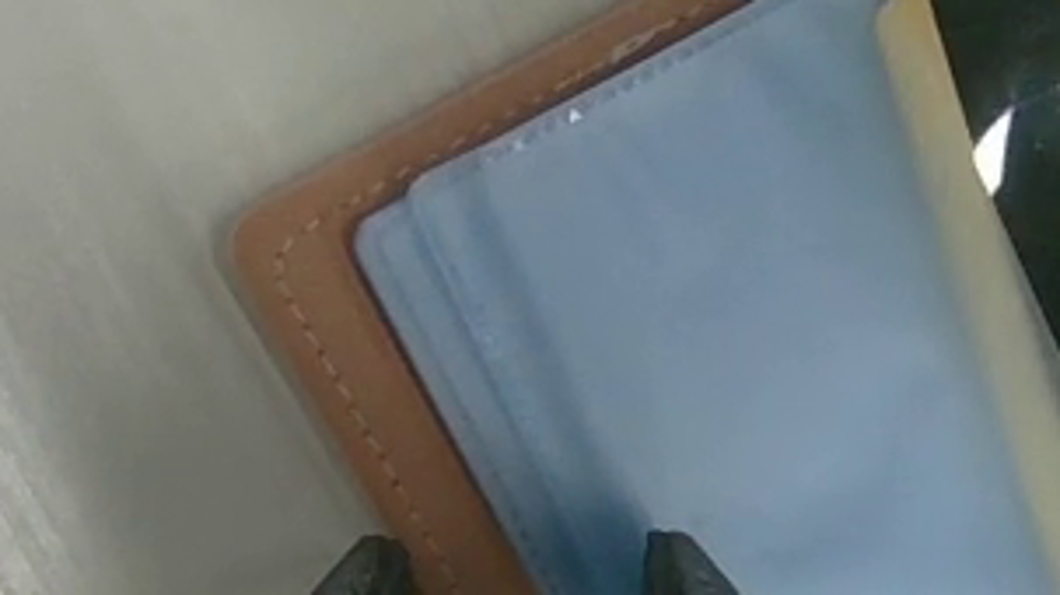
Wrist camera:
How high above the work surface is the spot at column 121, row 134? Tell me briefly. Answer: Its height is 0.0 centimeters.
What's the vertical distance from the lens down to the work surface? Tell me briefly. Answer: It's 15.1 centimeters up.
